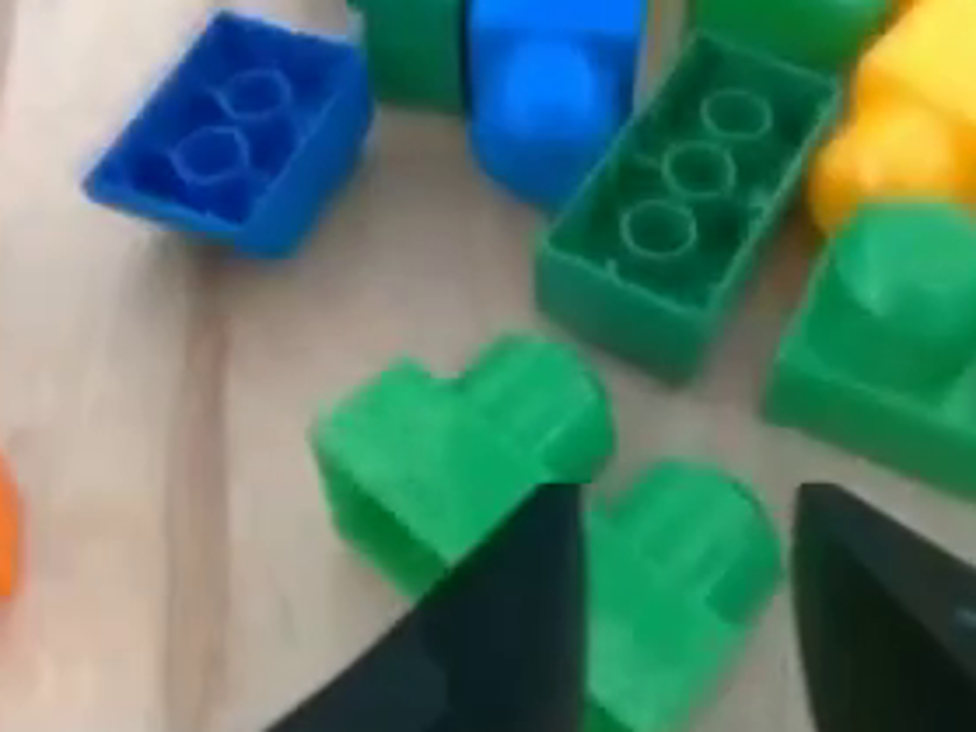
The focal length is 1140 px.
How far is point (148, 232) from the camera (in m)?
0.21
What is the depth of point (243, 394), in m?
0.20
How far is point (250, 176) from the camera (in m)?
0.20
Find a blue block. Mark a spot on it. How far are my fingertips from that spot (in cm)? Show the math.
Where the fingertips would meet: at (693, 528), depth: about 10.9 cm
Blue block: at (232, 159), depth: about 20.2 cm
Forward = object depth - fingertip depth = 20.2 - 10.9 = 9.3 cm
Right of the fingertips: about -7.3 cm
Down from the fingertips: about -5.0 cm
Total distance = sqrt(forward^2 + right^2 + down^2) = sqrt(9.3^2 + (-7.3)^2 + (-5.0)^2) = 12.8 cm
